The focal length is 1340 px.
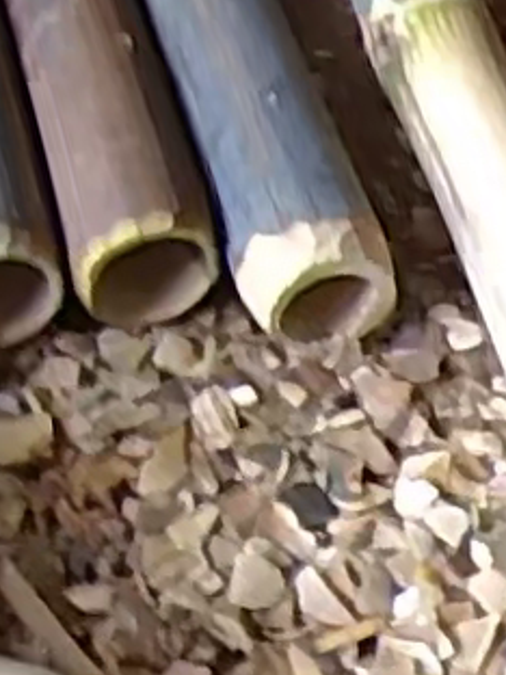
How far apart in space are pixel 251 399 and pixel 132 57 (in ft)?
0.51

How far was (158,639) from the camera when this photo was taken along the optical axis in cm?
45.3

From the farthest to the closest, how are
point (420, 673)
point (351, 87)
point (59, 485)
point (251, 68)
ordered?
1. point (351, 87)
2. point (251, 68)
3. point (59, 485)
4. point (420, 673)

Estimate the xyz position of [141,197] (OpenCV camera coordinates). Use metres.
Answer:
(-0.042, -0.053, 0.513)

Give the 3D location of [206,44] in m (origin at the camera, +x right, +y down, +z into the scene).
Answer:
(-0.020, -0.125, 0.575)

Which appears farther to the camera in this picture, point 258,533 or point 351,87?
point 351,87

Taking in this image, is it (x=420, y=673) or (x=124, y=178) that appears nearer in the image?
(x=420, y=673)

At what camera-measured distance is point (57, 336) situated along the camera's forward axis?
0.54 meters

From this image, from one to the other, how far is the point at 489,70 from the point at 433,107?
0.04 metres

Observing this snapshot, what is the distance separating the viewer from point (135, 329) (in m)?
0.54

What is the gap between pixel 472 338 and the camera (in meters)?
0.53

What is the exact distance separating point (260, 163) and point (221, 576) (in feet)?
0.52

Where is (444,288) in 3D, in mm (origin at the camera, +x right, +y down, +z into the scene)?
(80, -20, 557)

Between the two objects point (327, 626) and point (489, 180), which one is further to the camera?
point (489, 180)

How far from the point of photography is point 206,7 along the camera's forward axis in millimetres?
586

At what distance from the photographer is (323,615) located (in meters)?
0.46

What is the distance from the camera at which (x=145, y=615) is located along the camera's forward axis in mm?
458

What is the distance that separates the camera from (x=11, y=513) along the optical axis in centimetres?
49.6

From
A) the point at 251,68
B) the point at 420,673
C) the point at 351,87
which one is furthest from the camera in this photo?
the point at 351,87

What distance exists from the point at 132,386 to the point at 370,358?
0.308ft

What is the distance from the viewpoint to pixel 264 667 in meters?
0.45

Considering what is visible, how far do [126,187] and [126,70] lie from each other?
0.07m

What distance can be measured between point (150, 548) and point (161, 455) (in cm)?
3.7
